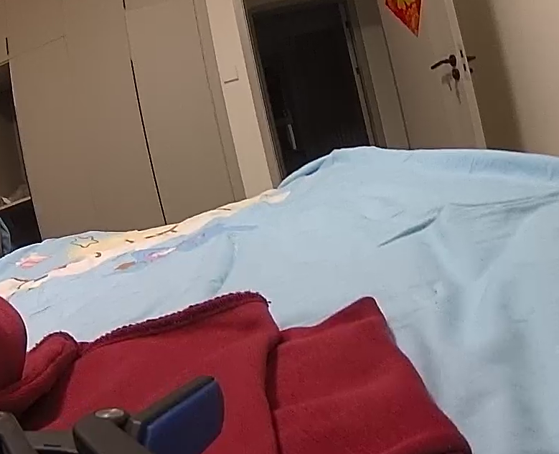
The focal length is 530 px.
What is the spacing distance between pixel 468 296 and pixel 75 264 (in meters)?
1.296

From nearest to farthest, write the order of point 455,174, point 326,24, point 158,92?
point 455,174
point 158,92
point 326,24

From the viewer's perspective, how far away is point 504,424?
162mm

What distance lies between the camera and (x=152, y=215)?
3.051 meters

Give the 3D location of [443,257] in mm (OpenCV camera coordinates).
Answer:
(121, 22, 382)

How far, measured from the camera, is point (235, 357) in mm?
223

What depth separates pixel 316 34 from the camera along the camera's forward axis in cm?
447.6

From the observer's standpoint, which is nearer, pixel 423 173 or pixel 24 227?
pixel 423 173

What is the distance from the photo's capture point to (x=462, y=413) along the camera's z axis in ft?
0.580

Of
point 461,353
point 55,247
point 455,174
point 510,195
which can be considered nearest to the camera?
point 461,353

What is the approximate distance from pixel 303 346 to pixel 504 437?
0.110 m

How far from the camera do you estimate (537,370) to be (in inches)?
7.38

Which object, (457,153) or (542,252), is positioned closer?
(542,252)

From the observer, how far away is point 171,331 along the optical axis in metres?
0.311

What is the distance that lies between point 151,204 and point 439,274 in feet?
9.319

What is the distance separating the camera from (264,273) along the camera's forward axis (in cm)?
49.5

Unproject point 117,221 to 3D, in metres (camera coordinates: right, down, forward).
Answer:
(-0.968, -0.036, 3.059)

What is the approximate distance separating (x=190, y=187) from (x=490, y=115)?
173.8 cm

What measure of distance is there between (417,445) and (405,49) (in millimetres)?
2820

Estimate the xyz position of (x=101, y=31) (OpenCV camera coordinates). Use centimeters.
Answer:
(-112.9, -117.2, 297.6)

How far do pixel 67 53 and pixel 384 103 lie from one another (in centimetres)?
247.8

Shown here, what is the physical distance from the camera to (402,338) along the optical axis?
0.253 metres

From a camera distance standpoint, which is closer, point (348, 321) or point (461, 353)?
point (461, 353)
